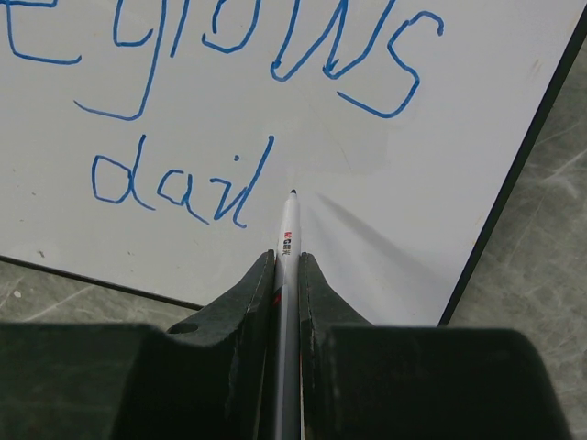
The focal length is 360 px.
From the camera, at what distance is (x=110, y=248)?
250 mm

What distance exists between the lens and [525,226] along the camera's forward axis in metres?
0.252

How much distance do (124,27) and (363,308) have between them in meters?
0.215

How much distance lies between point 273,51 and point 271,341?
5.53 inches

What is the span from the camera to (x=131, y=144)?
0.215 metres

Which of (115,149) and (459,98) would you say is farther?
(115,149)

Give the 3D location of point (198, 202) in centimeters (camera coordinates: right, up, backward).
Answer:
(-6.3, 1.0, -22.4)

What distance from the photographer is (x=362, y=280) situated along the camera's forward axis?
0.750 feet

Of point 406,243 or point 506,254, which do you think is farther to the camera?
point 506,254

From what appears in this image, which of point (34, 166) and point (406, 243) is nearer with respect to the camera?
point (406, 243)

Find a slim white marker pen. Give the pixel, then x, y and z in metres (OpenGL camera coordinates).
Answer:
[288,240], at (-0.005, -0.009, -0.149)

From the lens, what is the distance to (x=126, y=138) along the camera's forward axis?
21.5 cm

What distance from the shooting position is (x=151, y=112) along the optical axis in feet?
0.672

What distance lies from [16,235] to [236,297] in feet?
0.830

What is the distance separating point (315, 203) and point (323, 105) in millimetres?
55

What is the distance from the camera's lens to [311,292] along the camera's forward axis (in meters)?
0.102

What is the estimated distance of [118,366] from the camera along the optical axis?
1.28 inches

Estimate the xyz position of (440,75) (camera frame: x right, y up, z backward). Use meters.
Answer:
(0.067, 0.068, -0.171)
